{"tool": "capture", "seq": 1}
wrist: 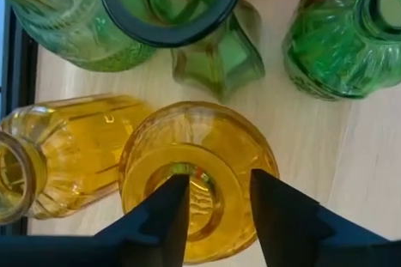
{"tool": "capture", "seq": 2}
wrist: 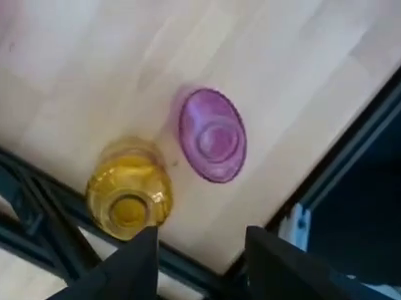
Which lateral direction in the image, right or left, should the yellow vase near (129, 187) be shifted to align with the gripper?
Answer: right
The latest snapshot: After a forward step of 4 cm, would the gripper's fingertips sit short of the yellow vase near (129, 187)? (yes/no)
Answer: yes
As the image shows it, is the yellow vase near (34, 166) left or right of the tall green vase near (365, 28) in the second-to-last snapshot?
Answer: left
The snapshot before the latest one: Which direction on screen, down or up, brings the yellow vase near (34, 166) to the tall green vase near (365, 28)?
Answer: up
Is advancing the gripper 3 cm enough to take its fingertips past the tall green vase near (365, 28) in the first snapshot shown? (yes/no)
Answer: yes
